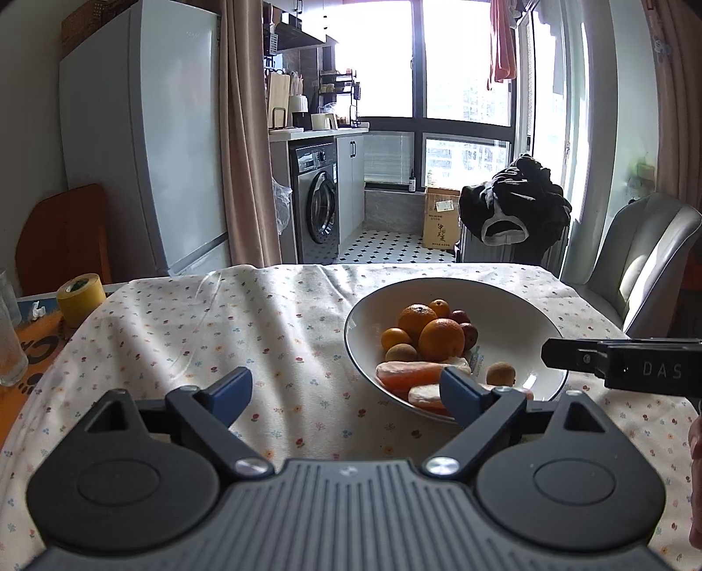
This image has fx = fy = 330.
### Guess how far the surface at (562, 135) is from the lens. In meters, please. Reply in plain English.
The camera's distance to the surface at (562, 135) comes out to 1.15 meters.

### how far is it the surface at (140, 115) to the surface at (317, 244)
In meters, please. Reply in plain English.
A straight line from the surface at (140, 115) to the surface at (317, 244) would be 1.34 meters long.

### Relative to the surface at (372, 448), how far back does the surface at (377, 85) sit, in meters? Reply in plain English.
Depth-wise, the surface at (377, 85) exceeds the surface at (372, 448) by 2.18 meters.

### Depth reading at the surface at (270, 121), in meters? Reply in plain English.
In this image, the depth of the surface at (270, 121) is roughly 1.45 meters.

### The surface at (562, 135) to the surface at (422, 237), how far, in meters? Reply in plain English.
The segment joining the surface at (562, 135) and the surface at (422, 237) has a length of 1.55 meters.

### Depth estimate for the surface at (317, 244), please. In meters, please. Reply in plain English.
From the viewpoint of this photo, the surface at (317, 244) is 1.92 meters away.

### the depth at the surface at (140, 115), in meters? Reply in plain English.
Relative to the camera, the surface at (140, 115) sits at a depth of 0.66 meters.

